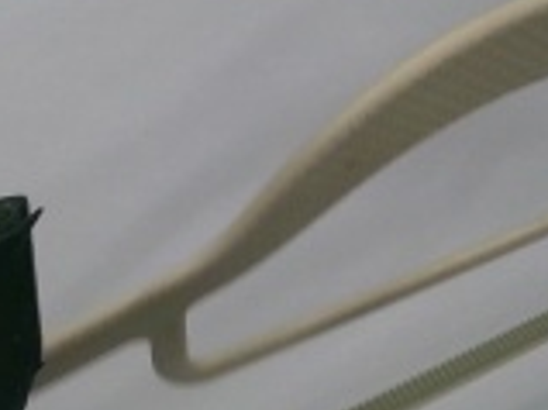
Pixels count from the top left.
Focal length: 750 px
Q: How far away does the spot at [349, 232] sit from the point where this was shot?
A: approx. 11.0 in
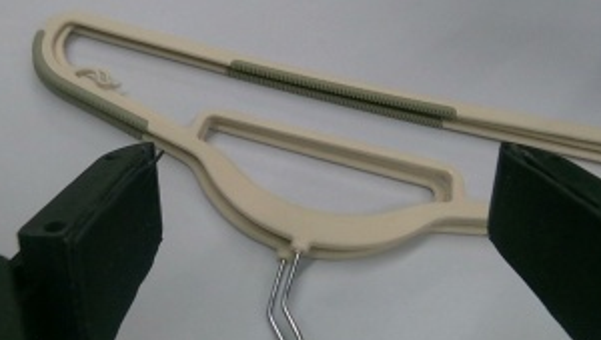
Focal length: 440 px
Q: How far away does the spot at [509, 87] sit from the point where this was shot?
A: approx. 12.7 in
